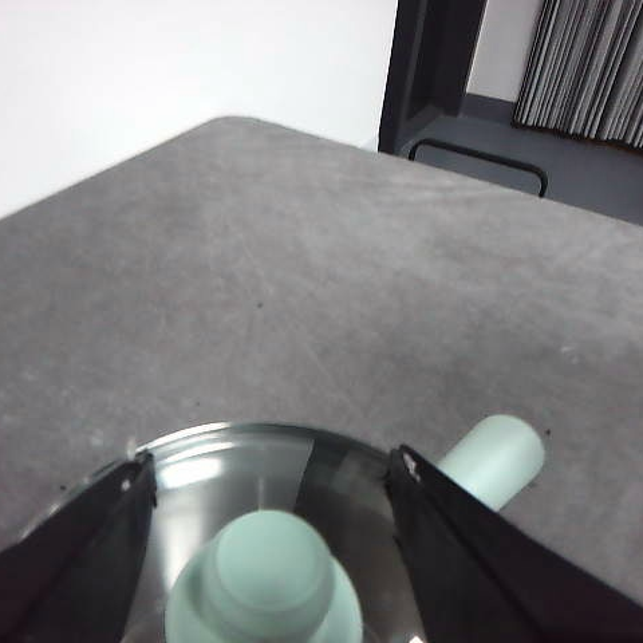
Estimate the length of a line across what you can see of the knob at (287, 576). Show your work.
Physical span ≈ 4.6 cm
Opposite edges: (178, 576), (347, 576)
Span in pixels = 347 − 178 = 169 px
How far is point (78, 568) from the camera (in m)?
0.085
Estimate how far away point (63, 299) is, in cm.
51.7
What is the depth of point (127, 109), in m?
0.708
